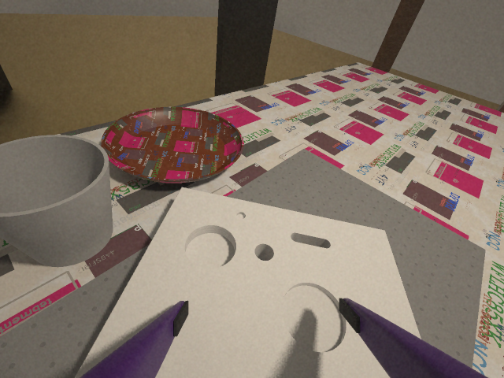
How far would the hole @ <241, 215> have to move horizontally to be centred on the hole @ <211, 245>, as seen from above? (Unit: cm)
4.5
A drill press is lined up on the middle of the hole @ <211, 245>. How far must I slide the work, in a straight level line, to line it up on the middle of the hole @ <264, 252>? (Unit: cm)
4.7
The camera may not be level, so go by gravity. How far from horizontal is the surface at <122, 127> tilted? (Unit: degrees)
48
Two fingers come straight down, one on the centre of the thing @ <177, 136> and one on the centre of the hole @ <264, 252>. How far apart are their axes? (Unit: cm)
20.7
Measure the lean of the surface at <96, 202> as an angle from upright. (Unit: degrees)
10
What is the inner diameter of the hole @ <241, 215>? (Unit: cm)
0.9
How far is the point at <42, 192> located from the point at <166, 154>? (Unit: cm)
14.3
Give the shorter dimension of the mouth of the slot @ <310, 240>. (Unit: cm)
1.1
